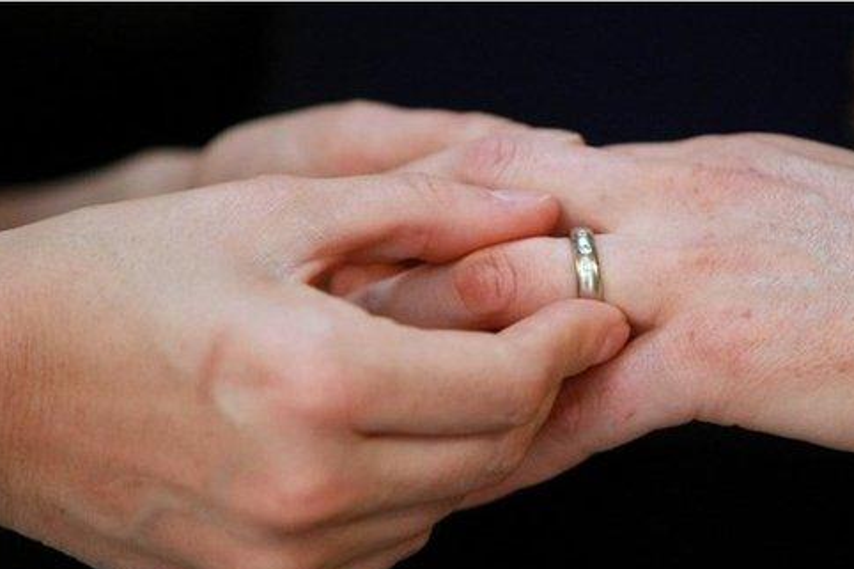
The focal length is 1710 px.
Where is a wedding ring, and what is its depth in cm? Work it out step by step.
Pixel: (587, 263)
Edge pixels: (580, 227), (592, 298)
Size in pixels = sqrt((592 - 580)**2 + (298 - 227)**2) = 72 px
Physical size ~ 1.9 cm
Depth = focal length * physical size / size in pixels = 1710 * 1.9 / 72 = 45.1 cm
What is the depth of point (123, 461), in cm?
40.2
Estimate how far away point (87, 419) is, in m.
0.401
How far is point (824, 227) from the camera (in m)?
0.463
